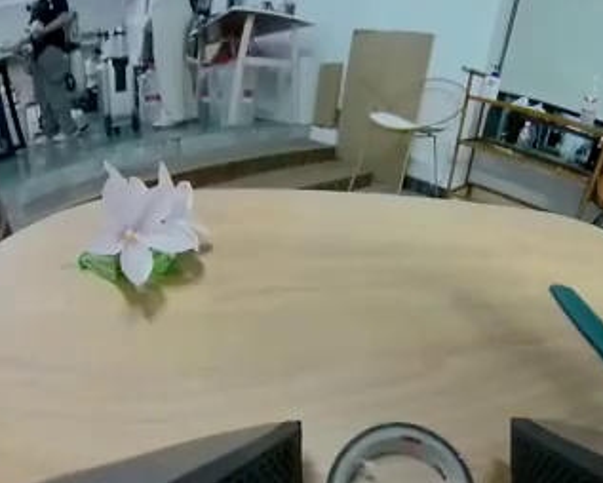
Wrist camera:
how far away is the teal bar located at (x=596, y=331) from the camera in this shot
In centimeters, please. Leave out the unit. 13.0
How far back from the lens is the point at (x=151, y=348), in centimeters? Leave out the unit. 16.4
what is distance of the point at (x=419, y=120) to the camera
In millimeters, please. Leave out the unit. 1649
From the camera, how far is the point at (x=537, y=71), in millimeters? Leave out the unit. 1155
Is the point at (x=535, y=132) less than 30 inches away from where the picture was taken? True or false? false
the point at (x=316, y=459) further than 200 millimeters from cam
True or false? false
